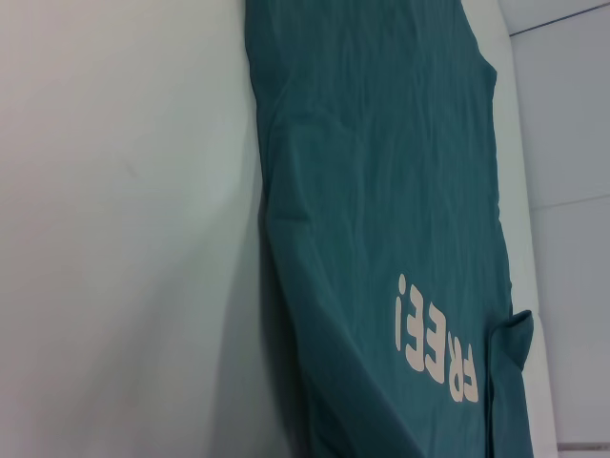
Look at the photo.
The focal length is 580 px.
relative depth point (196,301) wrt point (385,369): -0.121 metres.
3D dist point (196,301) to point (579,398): 0.793 metres.
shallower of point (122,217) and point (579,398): Point (122,217).
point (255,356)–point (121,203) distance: 0.084 metres.
